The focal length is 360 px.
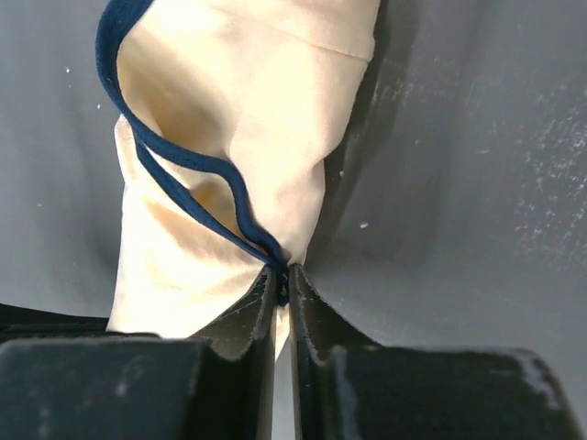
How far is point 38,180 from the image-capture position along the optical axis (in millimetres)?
204

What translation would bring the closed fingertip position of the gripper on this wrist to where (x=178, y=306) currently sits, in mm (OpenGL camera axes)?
(-46, -16, -7)

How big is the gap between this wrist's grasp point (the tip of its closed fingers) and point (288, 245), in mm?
23

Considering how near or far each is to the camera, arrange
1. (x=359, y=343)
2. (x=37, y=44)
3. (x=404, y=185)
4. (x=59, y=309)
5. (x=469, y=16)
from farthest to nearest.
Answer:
(x=59, y=309)
(x=37, y=44)
(x=404, y=185)
(x=469, y=16)
(x=359, y=343)

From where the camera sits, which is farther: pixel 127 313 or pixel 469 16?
pixel 127 313

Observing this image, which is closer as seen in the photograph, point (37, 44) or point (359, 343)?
point (359, 343)

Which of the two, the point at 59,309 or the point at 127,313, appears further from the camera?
the point at 59,309

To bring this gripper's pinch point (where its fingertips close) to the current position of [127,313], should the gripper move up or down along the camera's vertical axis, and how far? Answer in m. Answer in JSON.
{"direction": "down", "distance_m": 0.022}

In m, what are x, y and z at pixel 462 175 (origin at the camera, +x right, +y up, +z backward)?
(0.052, 0.015, -0.111)

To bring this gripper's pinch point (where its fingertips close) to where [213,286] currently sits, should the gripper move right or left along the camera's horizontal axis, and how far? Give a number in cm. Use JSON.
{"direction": "left", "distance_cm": 2.8}

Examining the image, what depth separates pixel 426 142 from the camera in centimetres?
11.1

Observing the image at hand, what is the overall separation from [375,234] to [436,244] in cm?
2.1

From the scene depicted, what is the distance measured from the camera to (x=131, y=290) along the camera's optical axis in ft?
0.523

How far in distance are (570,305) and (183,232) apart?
0.134 meters

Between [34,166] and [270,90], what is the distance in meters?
0.167

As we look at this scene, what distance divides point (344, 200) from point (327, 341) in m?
0.066

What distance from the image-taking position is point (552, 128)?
0.097 m

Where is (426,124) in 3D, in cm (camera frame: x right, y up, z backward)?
(4.1, 3.0, -10.9)

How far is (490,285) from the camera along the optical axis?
0.395ft

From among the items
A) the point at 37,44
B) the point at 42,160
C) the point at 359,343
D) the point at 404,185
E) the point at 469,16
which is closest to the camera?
the point at 359,343

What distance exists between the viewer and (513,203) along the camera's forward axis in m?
0.108

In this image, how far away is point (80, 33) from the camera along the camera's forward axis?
151 millimetres

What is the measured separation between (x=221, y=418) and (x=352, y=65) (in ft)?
0.315

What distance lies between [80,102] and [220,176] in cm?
9.3

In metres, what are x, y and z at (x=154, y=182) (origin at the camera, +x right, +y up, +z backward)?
(-0.052, 0.015, -0.134)

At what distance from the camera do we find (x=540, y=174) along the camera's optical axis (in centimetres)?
10.2

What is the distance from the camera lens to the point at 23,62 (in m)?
0.172
